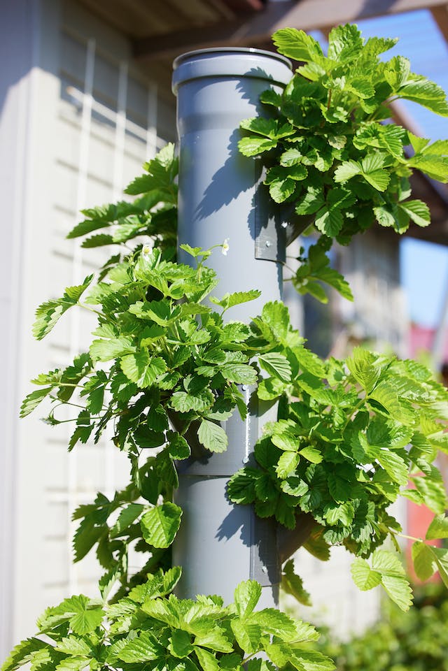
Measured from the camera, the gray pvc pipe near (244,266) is 1.22 m away.
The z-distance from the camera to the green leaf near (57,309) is 1.14 m.
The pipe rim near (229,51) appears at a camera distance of 1.24 m.
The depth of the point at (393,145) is 1.21 m.
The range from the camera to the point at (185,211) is 1.24 m.
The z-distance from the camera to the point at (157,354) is 1.12 m.
